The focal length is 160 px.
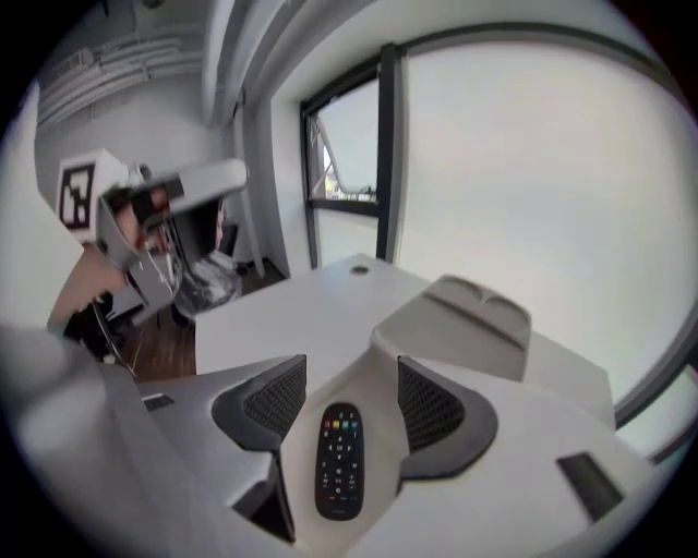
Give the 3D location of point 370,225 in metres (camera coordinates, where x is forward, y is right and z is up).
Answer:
(1.003, 0.116, 0.326)

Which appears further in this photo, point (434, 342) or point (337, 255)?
point (337, 255)

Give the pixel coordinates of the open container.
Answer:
(383,361)

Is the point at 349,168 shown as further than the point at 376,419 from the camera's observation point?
Yes

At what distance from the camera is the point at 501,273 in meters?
0.544

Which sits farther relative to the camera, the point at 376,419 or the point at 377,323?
the point at 377,323

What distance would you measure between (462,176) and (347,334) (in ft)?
2.407

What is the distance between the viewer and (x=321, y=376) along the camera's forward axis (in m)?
0.237

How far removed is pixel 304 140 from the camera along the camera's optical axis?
1.131 m

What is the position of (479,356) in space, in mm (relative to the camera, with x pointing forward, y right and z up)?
(167, 162, -102)

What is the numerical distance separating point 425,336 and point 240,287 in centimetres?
120.4

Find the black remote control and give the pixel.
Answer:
[339, 461]

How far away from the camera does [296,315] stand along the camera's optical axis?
0.355 m

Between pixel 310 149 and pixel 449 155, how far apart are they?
1.161 meters

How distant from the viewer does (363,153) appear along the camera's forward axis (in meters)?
0.985

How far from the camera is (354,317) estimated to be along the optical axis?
349mm

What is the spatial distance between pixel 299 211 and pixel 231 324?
1.354 meters

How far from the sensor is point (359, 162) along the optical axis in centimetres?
107.0

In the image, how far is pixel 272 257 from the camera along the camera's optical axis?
2066 millimetres
